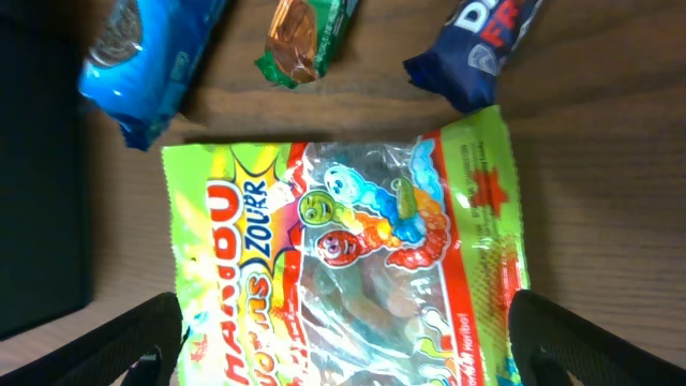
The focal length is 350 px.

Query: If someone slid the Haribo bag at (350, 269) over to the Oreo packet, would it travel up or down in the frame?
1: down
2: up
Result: 2
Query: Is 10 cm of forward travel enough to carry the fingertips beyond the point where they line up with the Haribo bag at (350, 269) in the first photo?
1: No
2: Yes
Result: 2
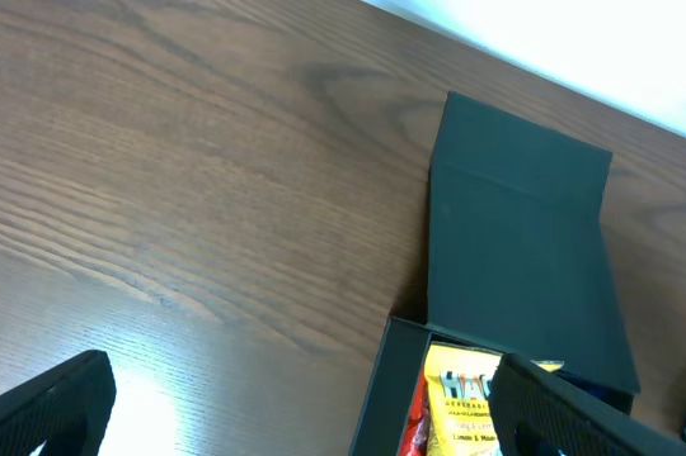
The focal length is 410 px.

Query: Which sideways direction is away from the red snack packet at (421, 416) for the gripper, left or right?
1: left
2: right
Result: 1
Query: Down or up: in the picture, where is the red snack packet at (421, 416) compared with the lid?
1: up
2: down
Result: 2
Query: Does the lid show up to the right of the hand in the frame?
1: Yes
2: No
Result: 1
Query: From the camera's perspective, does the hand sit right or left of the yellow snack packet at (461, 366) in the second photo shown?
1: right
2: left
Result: 2
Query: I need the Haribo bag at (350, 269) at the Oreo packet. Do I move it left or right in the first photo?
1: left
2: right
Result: 1
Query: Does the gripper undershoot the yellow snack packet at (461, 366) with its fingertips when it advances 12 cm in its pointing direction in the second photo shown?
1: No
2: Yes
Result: 2
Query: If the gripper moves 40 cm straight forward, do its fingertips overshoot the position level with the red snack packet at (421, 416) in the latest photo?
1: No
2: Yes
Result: 2
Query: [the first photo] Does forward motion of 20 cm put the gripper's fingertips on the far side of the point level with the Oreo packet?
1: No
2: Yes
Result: 2
